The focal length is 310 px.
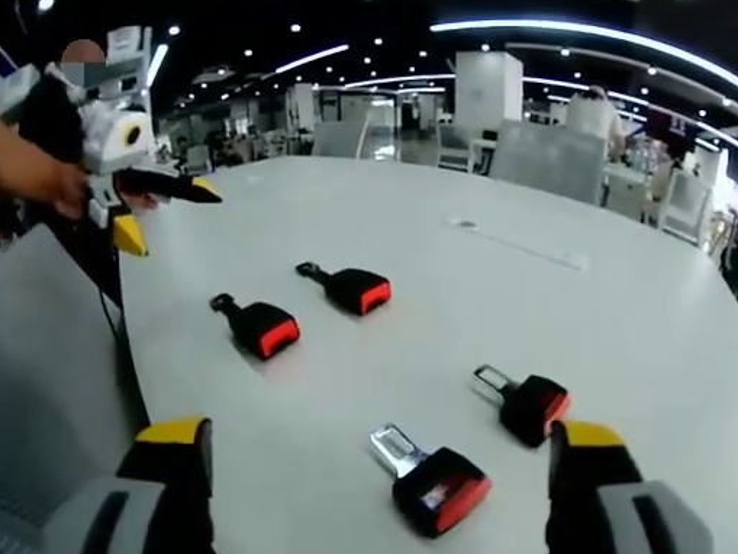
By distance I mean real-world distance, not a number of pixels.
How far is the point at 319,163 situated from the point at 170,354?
1.345 metres

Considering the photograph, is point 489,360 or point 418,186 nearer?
point 489,360

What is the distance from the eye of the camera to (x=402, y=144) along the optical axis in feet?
18.402

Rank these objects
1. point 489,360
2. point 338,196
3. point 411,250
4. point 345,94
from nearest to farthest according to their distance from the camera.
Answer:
point 489,360
point 411,250
point 338,196
point 345,94

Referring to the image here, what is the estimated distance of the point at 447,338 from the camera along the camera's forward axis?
30.1 cm

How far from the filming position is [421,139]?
18.182ft

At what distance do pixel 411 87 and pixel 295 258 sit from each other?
670.7 cm

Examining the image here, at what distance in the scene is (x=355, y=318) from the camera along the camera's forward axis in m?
0.336

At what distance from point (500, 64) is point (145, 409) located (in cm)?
574.3

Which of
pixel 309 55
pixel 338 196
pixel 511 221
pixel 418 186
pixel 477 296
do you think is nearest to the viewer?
pixel 477 296

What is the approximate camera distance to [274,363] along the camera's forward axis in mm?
275

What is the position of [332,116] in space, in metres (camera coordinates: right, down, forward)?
(-0.774, -3.469, 5.951)

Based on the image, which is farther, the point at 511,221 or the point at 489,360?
the point at 511,221

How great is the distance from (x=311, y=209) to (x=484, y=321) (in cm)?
52.2

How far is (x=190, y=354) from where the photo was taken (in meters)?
0.280

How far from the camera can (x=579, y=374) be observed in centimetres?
24.0

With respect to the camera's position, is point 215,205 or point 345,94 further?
point 345,94

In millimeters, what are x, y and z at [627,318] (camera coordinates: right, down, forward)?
(358, 53, 310)

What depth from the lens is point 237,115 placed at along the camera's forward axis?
554.2 cm

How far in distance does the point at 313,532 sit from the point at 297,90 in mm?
6861

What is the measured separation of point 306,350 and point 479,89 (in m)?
5.498

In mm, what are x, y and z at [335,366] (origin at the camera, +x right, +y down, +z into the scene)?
(-31, 82, 273)

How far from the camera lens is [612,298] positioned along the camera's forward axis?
35.3cm
